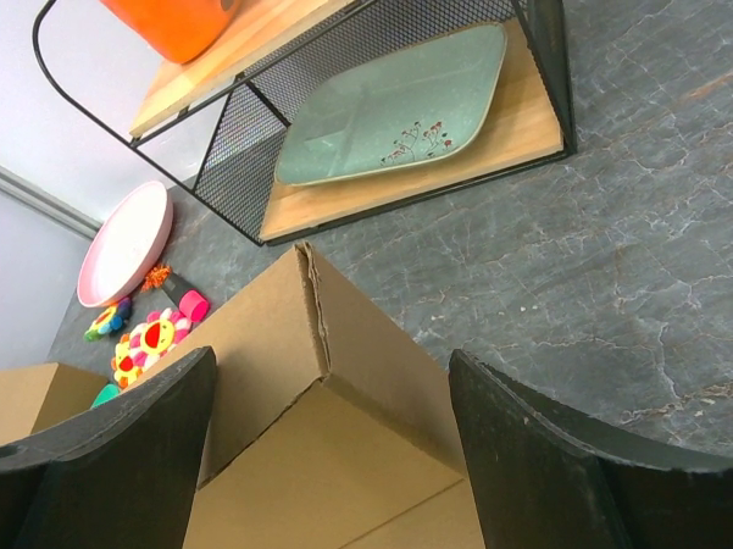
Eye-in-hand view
**Question:** Sideways bump of the orange mug with the gripper: trailing edge is left or right, camera view?
**Answer:** right

**Question:** To close the horizontal gap between the orange mug and the gripper by moving only the orange mug, should it be shifted right or left?
**Answer:** right

